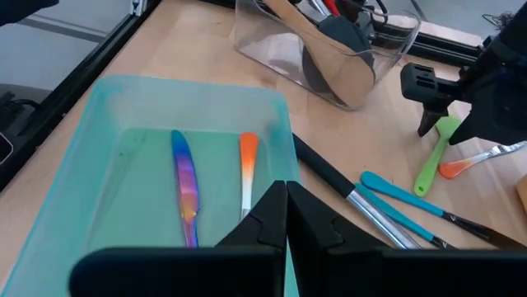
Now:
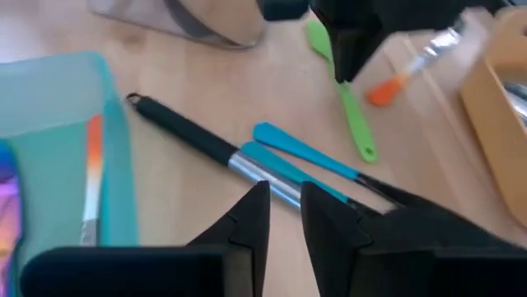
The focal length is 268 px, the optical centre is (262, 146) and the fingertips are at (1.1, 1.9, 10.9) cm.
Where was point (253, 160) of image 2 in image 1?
[366, 198]
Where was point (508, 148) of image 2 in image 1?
out of view
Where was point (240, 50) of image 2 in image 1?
[346, 110]
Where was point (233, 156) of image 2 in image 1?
[352, 192]
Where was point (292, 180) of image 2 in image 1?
[392, 218]
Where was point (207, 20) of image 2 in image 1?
[331, 82]
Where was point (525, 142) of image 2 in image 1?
out of view
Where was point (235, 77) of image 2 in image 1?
[344, 130]
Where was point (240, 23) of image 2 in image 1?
[354, 91]
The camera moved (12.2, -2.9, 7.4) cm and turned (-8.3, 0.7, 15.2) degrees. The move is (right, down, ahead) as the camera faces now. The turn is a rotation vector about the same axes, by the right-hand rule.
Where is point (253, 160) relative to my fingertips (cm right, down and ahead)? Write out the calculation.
Match in image 1: (366, 198)
Lens distortion: small
Without the rotation = (366, 198) rotated by (8.3, -0.7, -15.2) degrees = (366, 131)
Parallax in x = 366 - 253 = 113 px
Pixels from centre = 366 - 262 = 104 px
Depth = (focal length · move right - pixels from centre · move ahead) / parallax = (268 · 12.2 - 104 · 7.4) / 113 = (3269.6 - 769.6) / 113 = 2500 / 113 = 22.1 cm
Right of the camera = (x - centre x) · depth / focal length = (253 - 262) · 22.1 / 268 = -0.7 cm
Down from the camera = (y - centre y) · depth / focal length = (160 - 146) · 22.1 / 268 = 1.2 cm
Offset = (right, down, depth) - fingertips = (-0.7, 1.2, 22.1) - (1.1, 1.9, 10.9) = (-1.8, -0.7, 11.2) cm
Would the fingertips close on that exact spot? no
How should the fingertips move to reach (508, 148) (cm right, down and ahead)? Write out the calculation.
Match in image 1: out of view, so can't triangulate
Depth by eye ≈ 21.6 cm
Right of the camera ≈ 20.0 cm
Down from the camera ≈ 0.1 cm
Offset = (right, down, depth) - fingertips = (20.0, 0.1, 21.6) - (1.1, 1.9, 10.9) = (18.9, -1.8, 10.7) cm
Would the fingertips close on that exact spot? no
